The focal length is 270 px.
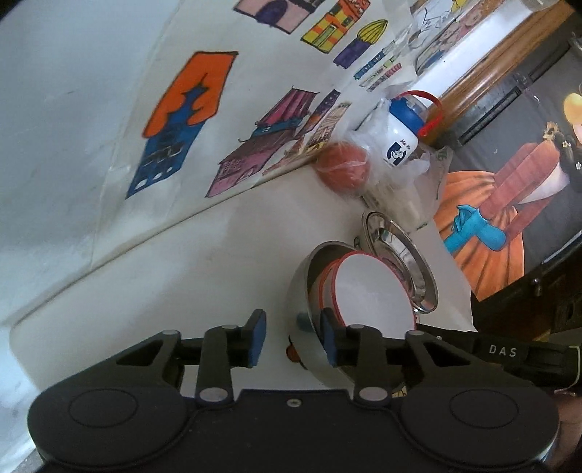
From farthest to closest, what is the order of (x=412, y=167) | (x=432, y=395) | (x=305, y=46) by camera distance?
(x=412, y=167) > (x=305, y=46) > (x=432, y=395)

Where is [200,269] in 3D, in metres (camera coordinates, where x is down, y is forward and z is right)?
(0.012, 0.185, -0.066)

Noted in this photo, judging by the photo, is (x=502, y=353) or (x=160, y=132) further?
(x=502, y=353)

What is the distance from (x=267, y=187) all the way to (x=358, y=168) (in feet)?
0.468

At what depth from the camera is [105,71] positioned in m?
0.051

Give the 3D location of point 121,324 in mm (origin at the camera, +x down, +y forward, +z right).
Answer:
(41, 128, -97)

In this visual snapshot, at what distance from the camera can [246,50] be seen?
9.0 centimetres

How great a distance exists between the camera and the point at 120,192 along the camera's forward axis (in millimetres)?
107

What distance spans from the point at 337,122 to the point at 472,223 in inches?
31.92

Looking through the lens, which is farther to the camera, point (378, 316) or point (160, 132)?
point (378, 316)

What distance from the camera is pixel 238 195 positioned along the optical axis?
25.5 cm

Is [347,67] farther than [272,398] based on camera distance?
Yes

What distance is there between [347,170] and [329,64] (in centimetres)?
21.3

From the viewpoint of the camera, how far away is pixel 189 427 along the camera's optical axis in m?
0.047

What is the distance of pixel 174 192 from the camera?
15.6cm

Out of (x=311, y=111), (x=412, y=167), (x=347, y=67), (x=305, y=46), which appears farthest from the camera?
(x=412, y=167)

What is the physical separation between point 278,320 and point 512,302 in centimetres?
122.8

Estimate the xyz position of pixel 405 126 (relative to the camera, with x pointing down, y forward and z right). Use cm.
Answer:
(-23.0, 42.9, 20.4)

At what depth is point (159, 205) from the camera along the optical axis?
0.152 meters

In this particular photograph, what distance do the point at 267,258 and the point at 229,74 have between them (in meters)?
0.161

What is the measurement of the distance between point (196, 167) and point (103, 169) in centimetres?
7.2

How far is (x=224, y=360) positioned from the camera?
0.253ft

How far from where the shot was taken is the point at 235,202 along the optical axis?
0.247m
